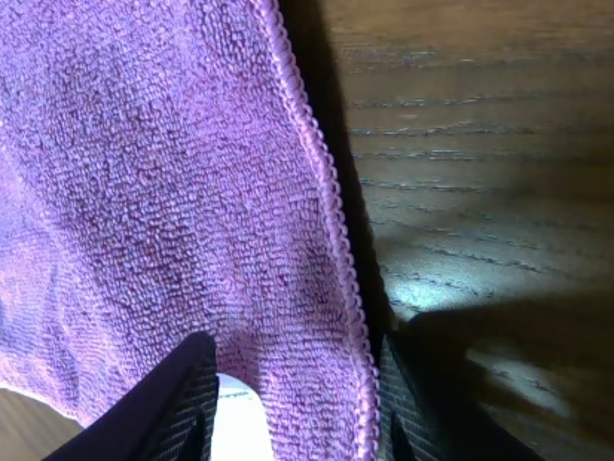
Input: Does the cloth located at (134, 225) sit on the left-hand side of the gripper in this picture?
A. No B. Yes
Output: B.
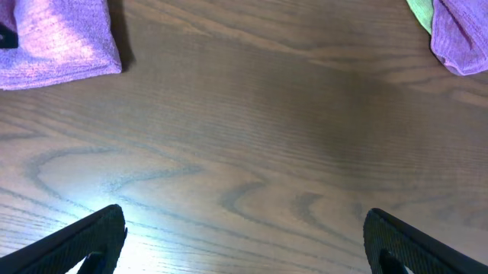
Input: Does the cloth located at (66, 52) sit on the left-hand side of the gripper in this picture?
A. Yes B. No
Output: A.
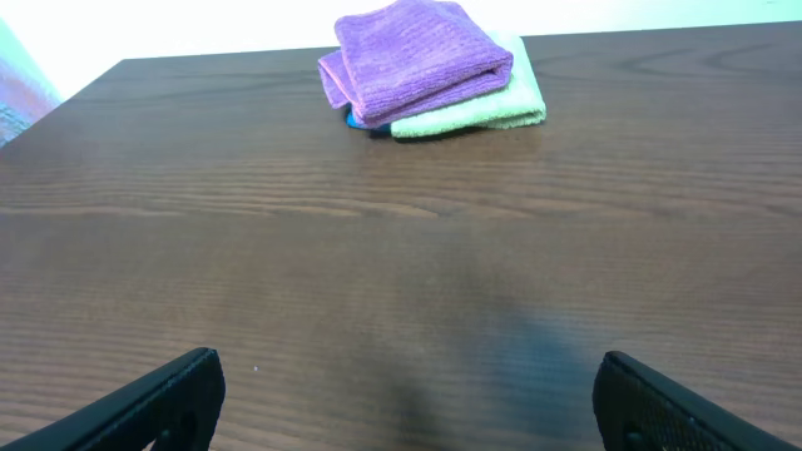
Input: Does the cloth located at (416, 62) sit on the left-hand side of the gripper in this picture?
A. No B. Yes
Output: A.
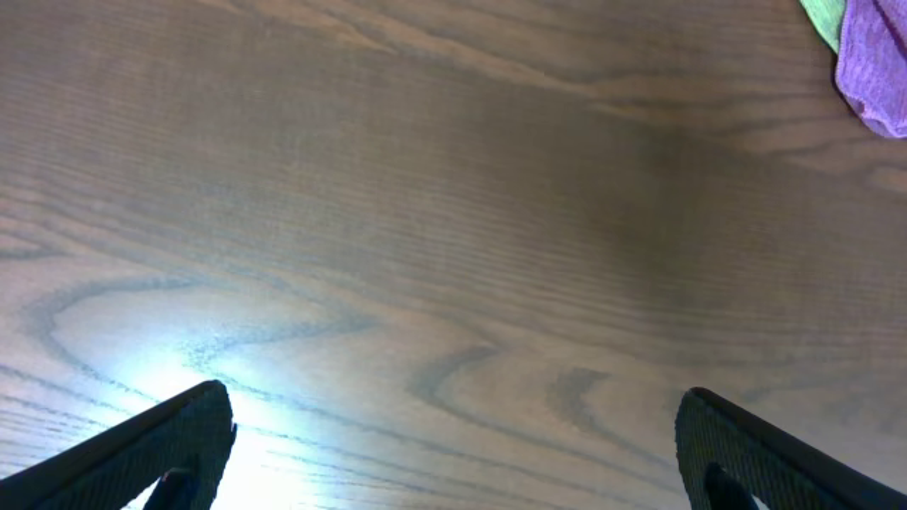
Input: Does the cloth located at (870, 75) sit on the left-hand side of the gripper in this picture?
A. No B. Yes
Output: A.
